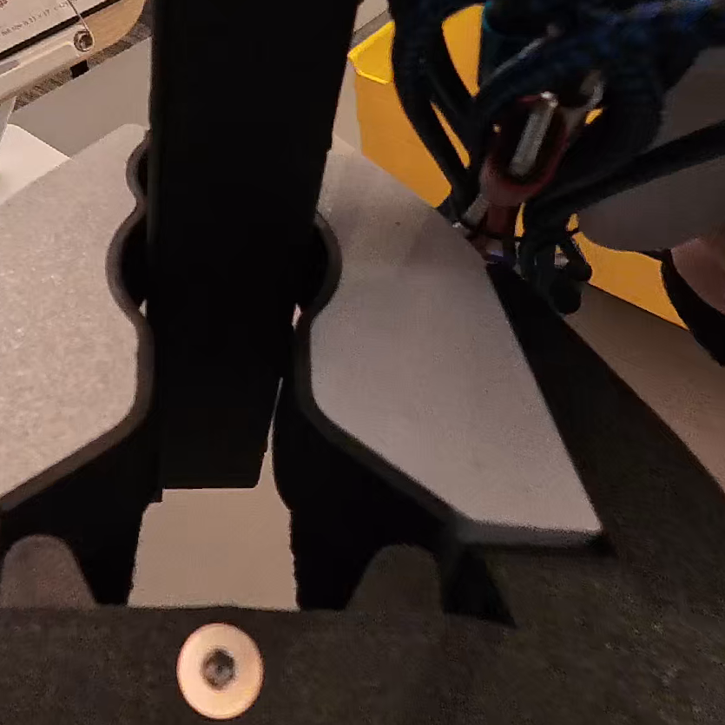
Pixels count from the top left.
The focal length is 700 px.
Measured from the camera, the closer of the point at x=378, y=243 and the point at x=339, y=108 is the point at x=378, y=243.
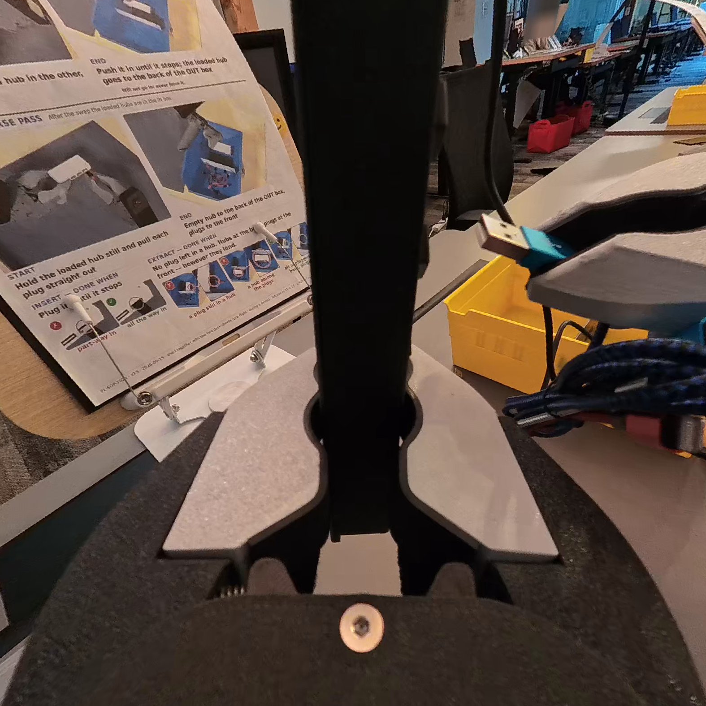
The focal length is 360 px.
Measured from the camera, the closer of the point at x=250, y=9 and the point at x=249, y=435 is the point at x=249, y=435.
